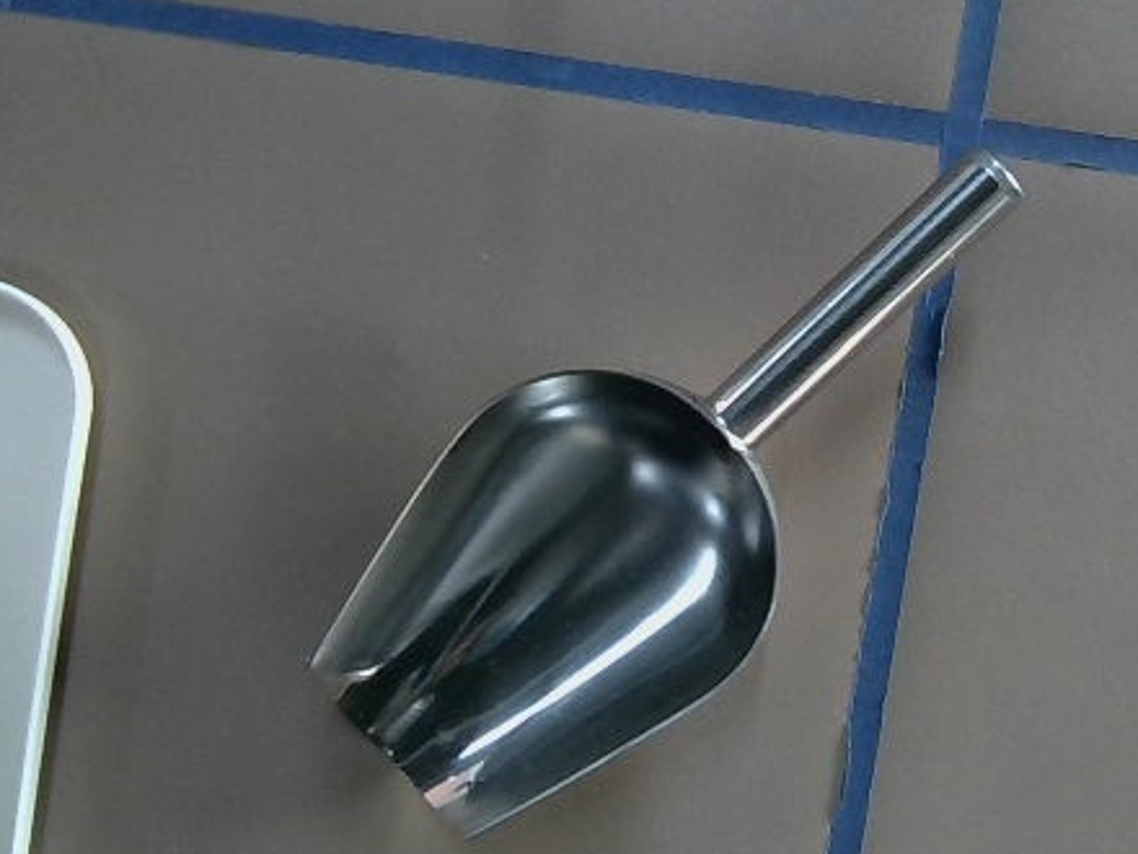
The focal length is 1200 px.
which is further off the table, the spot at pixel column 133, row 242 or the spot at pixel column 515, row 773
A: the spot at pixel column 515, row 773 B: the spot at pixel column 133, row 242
A
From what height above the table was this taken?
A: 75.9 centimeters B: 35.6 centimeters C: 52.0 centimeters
B
